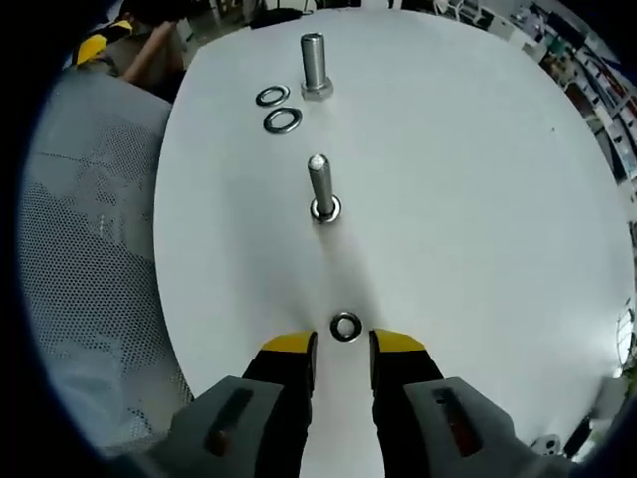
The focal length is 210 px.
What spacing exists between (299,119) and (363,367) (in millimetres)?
206

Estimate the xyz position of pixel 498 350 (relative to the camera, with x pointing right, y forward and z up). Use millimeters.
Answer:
(137, 117, -93)

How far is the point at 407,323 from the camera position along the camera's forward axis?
127 millimetres

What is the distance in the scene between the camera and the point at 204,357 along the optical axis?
0.398 ft

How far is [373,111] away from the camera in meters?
0.17

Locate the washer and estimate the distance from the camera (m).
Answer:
(345, 326), 0.128 m

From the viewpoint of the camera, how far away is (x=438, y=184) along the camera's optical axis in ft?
0.49

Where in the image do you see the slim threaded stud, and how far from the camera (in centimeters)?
(319, 188), 10.3 centimeters

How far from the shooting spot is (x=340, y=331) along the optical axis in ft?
0.42

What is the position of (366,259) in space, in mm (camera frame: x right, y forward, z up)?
(21, 138, -13)

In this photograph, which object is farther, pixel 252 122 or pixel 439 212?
pixel 252 122

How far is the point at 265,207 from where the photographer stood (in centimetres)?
14.8

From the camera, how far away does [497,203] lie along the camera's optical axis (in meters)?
0.15

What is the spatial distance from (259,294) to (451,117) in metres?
0.24

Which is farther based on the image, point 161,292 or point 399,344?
point 161,292

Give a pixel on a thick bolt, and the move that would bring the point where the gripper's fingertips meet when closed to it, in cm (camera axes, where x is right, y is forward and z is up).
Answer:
(314, 65), offset (-2.9, 0.8, 20.6)

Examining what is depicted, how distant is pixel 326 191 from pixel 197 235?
0.12 metres

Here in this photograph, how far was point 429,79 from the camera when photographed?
18.7 cm

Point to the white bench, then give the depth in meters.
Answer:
(478,199), 0.147 meters

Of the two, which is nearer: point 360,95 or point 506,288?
point 506,288

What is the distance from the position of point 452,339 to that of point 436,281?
46mm
